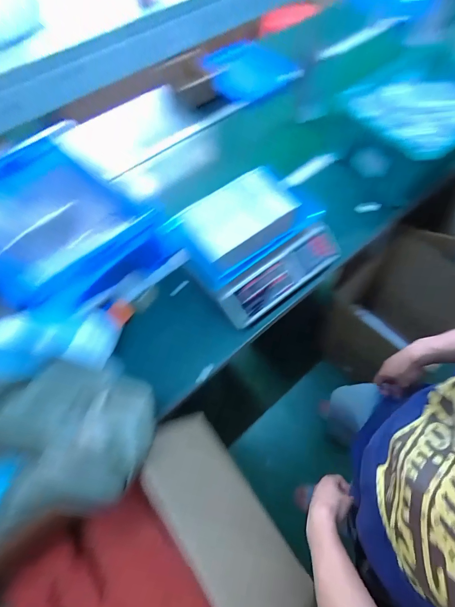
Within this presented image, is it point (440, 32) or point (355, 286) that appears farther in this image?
point (440, 32)

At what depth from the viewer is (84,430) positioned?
53.0 cm

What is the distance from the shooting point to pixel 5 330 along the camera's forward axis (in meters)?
0.622

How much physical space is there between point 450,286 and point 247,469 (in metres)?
1.111

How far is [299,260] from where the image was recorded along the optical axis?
736 millimetres

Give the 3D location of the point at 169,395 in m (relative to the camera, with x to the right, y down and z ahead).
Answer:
(-0.160, 0.272, 0.836)

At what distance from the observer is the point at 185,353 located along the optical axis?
34.13 inches

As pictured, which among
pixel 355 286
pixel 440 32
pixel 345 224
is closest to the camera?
pixel 345 224

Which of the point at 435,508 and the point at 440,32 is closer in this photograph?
the point at 435,508

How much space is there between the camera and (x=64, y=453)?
0.513m

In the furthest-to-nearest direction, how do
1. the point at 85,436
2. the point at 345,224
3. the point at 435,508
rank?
the point at 345,224 → the point at 85,436 → the point at 435,508

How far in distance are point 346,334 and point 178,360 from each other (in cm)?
83.5

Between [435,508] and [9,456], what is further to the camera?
[9,456]

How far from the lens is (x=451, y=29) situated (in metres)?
1.371

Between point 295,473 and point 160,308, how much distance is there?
0.913m

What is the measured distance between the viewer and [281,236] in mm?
691

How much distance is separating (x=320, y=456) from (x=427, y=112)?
1.353 meters

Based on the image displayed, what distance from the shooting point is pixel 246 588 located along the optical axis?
0.443 m

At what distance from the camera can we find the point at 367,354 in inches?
50.75

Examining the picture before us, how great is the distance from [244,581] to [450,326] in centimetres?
119.4

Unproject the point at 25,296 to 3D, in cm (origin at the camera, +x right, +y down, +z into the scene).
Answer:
(-49.6, -0.9, 79.2)

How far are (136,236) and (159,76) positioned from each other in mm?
985

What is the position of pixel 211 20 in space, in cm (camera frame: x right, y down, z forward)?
(-2.2, -50.4, 56.2)
